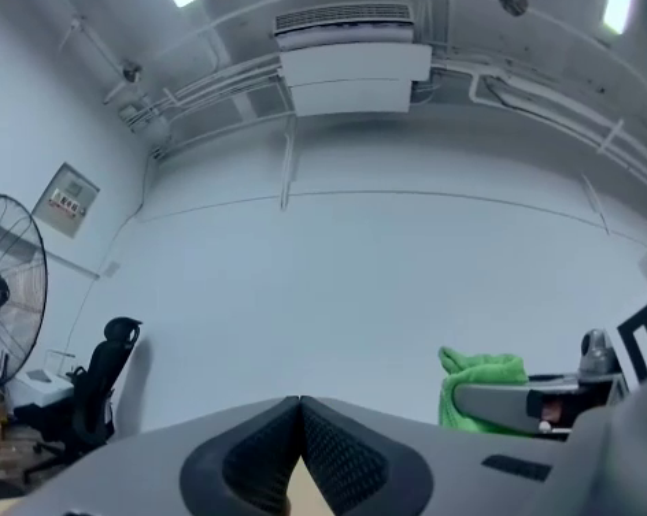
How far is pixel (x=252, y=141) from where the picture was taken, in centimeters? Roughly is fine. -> Maybe 185 cm.
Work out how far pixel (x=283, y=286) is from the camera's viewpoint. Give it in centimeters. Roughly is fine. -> Its depth is about 107 cm.
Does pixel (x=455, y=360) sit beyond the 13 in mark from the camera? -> No.
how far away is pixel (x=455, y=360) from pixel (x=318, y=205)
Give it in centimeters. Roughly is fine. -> Around 122 cm.
